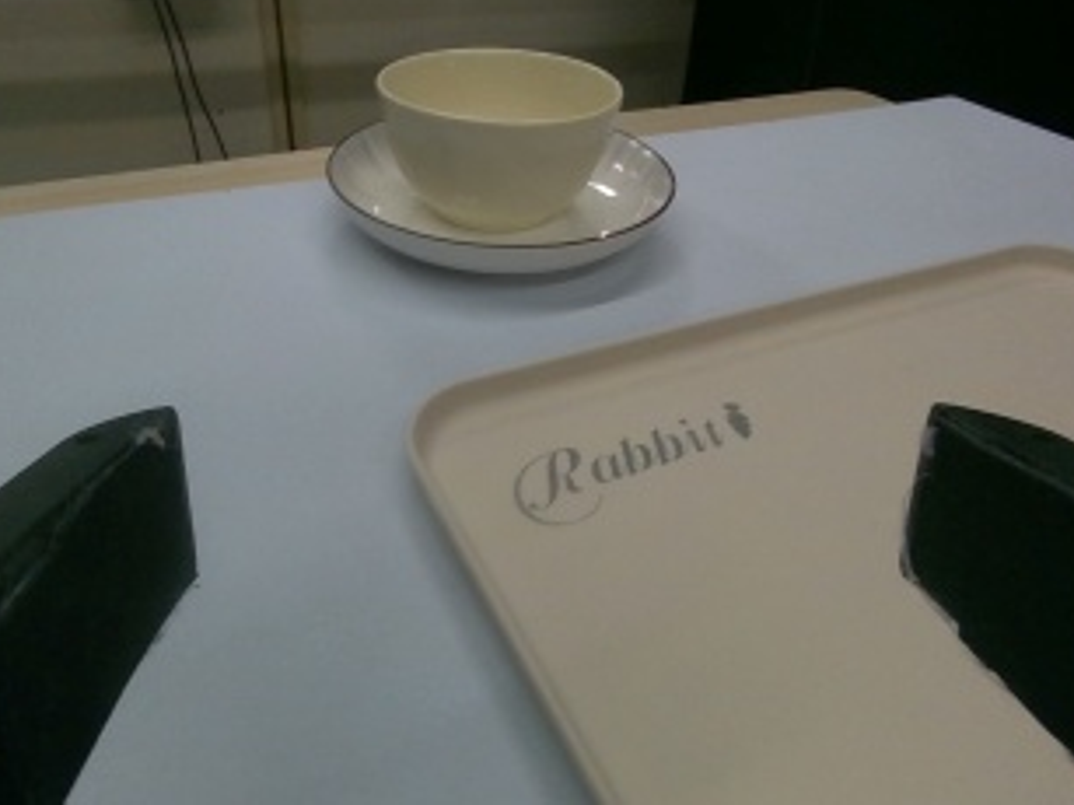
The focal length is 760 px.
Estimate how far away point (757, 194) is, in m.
0.462
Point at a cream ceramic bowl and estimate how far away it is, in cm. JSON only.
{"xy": [470, 152], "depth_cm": 34.0}
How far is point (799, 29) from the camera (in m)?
1.173
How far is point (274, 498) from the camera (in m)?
0.254
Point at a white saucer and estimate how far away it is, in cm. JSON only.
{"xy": [620, 204], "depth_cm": 41.1}
